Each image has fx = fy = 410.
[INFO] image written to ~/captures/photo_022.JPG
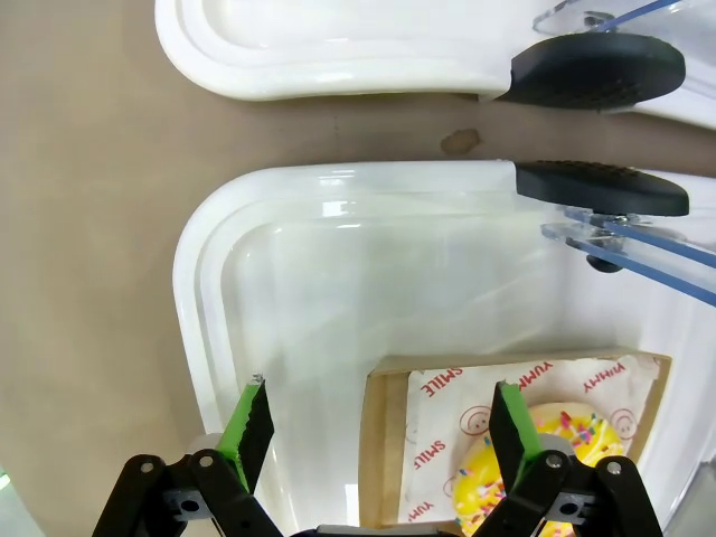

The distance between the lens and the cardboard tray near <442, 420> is 0.182 m.
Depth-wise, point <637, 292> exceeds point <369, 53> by 0.042 m.
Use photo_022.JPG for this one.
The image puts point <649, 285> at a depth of 0.168 m.
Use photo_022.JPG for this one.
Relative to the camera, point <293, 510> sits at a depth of 0.198 m.
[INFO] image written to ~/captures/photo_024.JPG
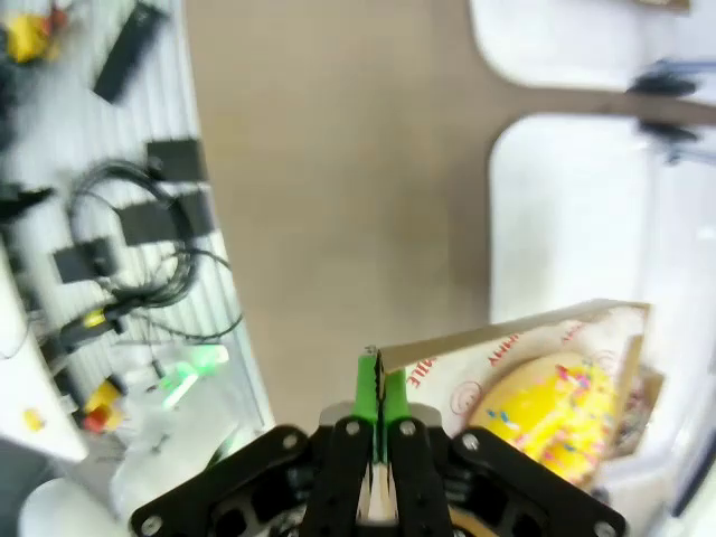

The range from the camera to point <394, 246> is 0.353 m.
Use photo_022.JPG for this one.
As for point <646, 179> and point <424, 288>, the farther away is point <424, 288>.
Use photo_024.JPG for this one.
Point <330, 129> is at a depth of 0.317 m.
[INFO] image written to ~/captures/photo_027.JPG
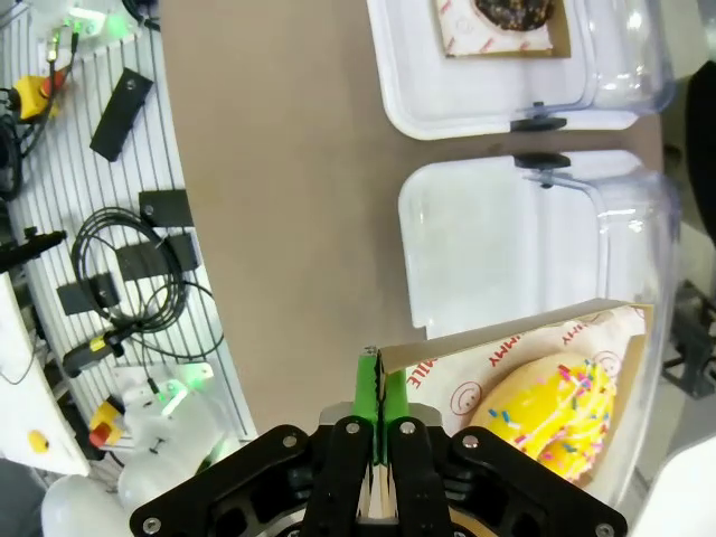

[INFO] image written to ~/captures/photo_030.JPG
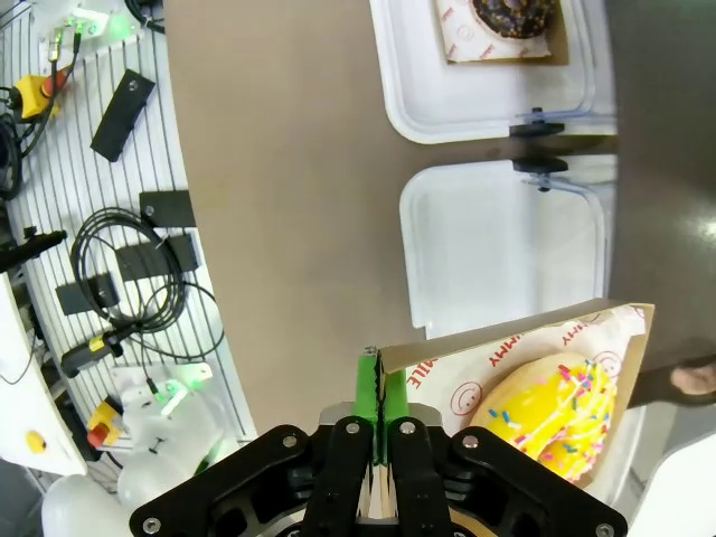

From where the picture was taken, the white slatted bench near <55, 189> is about 0.582 m away.
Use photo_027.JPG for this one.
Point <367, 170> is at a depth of 0.428 m.
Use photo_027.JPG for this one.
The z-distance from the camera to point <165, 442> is 0.570 m.
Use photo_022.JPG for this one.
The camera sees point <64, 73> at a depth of 0.138 m.
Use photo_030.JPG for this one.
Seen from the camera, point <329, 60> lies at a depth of 0.397 m.
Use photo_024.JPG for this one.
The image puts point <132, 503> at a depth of 0.405 m.
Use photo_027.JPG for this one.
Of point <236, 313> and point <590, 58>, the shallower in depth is point <590, 58>.
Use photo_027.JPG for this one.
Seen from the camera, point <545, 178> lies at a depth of 0.406 m.
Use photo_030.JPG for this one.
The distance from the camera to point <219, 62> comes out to 0.395 m.
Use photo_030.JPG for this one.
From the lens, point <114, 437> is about 0.696 m away.
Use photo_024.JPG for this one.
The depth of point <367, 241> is 0.353 m.
